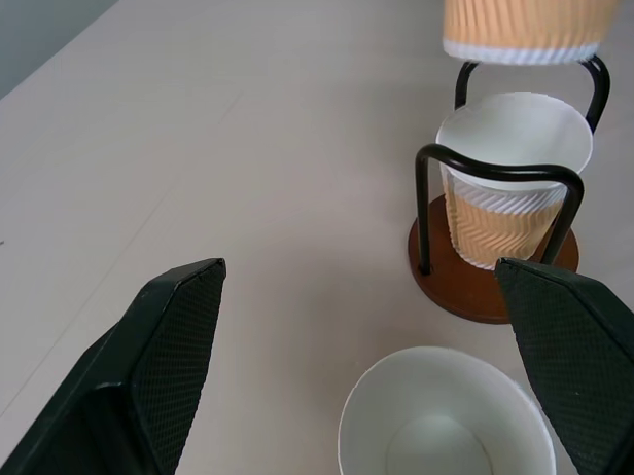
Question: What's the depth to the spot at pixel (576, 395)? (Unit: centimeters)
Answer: 7.2 centimeters, roughly.

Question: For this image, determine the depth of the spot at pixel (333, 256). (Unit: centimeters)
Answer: 29.8 centimeters from the camera.

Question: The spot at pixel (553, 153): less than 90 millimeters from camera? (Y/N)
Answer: N

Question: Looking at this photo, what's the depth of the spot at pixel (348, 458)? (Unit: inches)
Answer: 6.1 inches or so.

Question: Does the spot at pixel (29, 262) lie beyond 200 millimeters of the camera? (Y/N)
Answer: Y

